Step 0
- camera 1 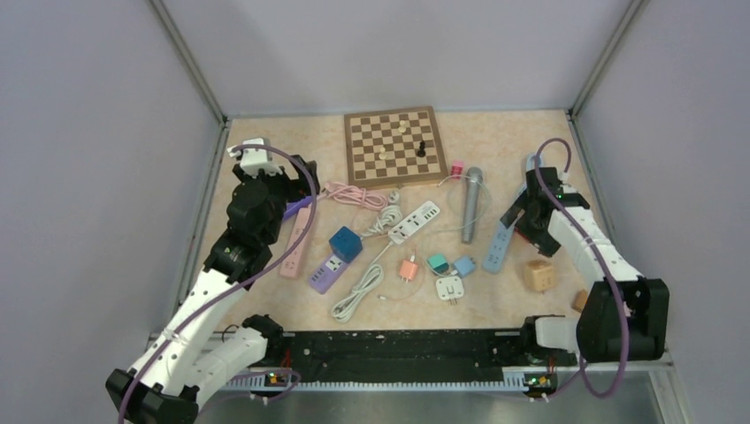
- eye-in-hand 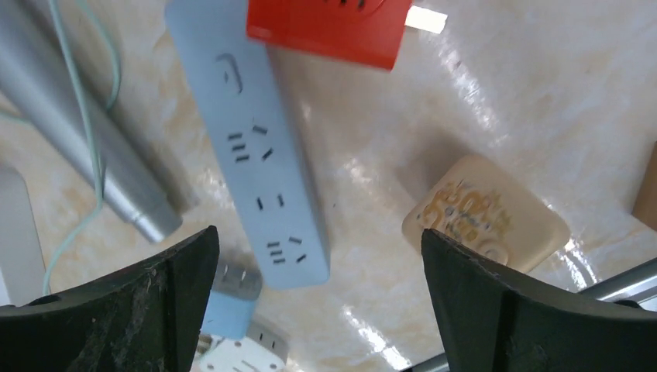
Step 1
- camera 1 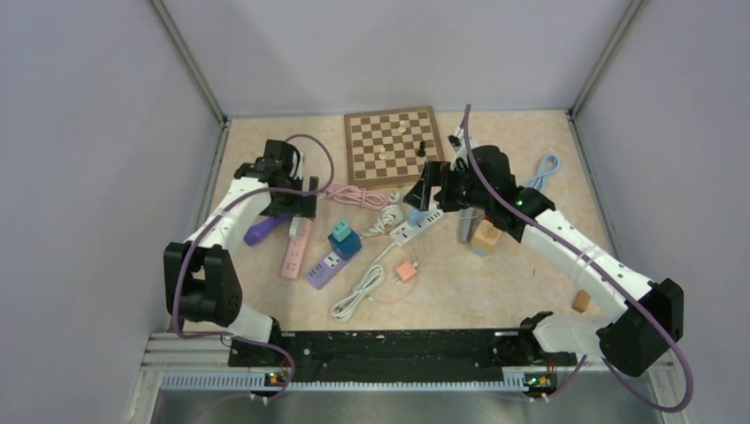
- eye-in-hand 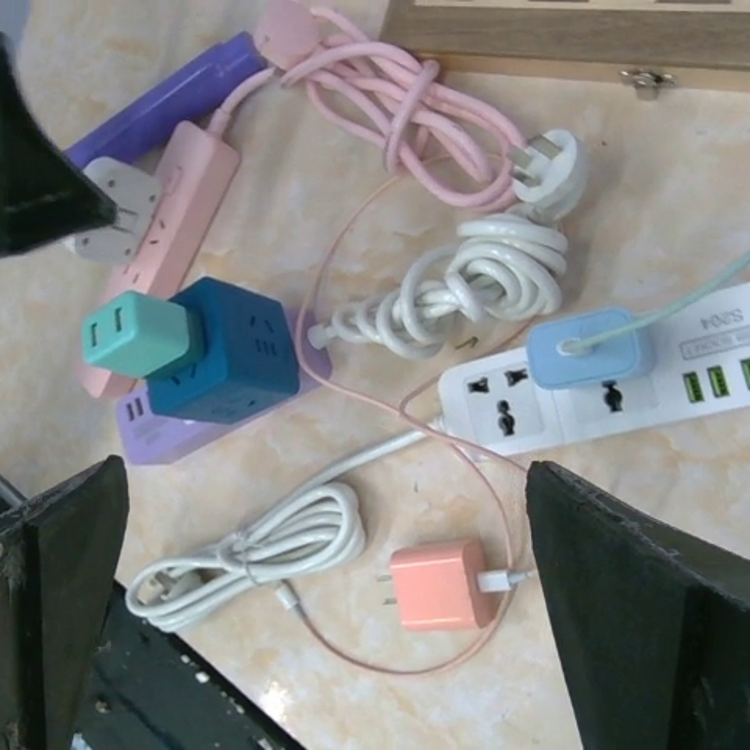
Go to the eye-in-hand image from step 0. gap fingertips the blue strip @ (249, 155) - 6 centimetres
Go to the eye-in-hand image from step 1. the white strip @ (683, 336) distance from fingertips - 20 centimetres
